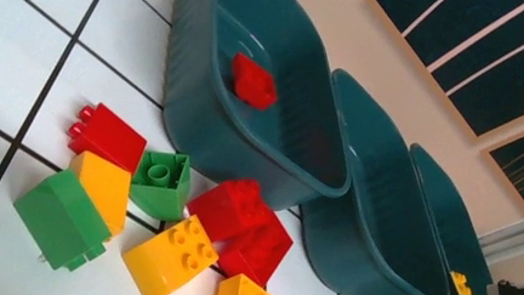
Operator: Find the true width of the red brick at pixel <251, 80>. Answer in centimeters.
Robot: 5.2 cm
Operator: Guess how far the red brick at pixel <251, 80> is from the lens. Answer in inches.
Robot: 16.9 in
